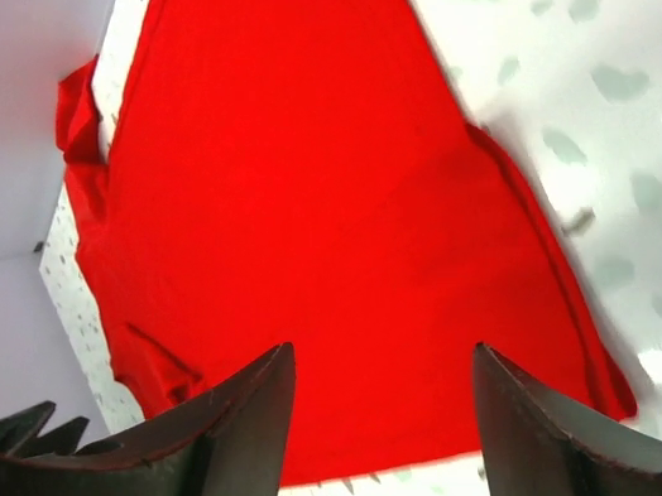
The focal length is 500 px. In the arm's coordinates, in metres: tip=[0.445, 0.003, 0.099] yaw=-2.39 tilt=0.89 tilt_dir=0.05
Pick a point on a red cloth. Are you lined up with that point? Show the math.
Red cloth: pixel (302, 192)
Where the gripper would land if lowered straight down: (522, 288)
Offset right in the image ~ -0.142 m
Offset up in the image ~ 0.026 m
Image right, in the arm's axes = (cos(yaw), sin(yaw)) = (cos(-2.39), sin(-2.39)) = (-0.731, -0.683)
Image up, in the arm's axes = (-sin(yaw), cos(yaw)) = (0.683, -0.731)
Move = offset right * image right + offset up * image up = -0.142 * (-0.731, -0.683) + 0.026 * (0.683, -0.731) = (0.122, 0.078) m
Goal = tip + move = (0.445, 0.003) + (0.122, 0.078) = (0.567, 0.081) m
Distance to move = sqrt(0.122**2 + 0.078**2) = 0.145 m
Lined up (within 0.02 m)? 0.145 >= 0.02, so no
